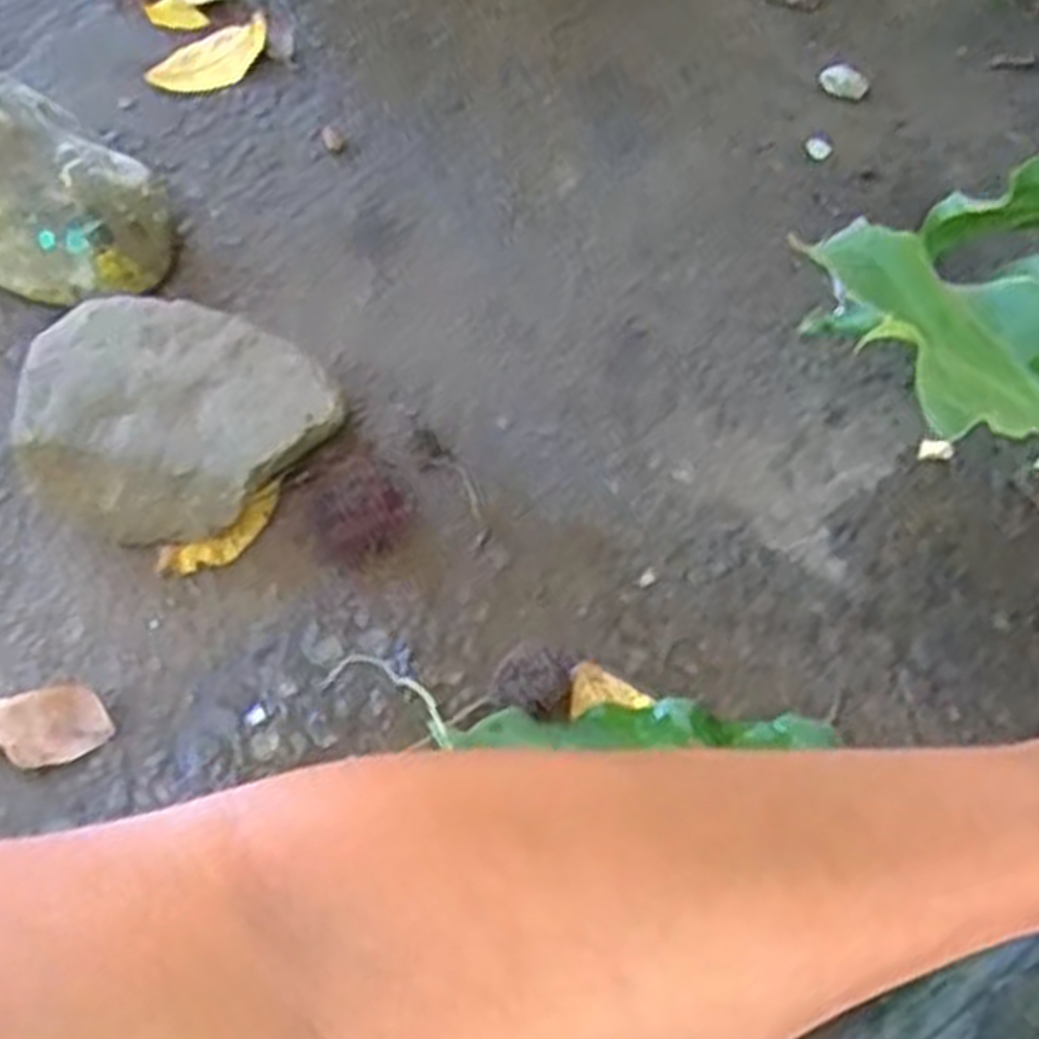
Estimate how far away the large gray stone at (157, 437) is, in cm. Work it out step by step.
Endpoints: (10, 423), (344, 421)
Real span ≈ 18.7 cm
Apparent span = √((344 − 10)² + (423 − 421)²) = 334 px
Focal length ≈ 1280 px
Distance from the camera = focal length × real span / apparent span = 1280 × 18.7 / 334 = 71.7 cm
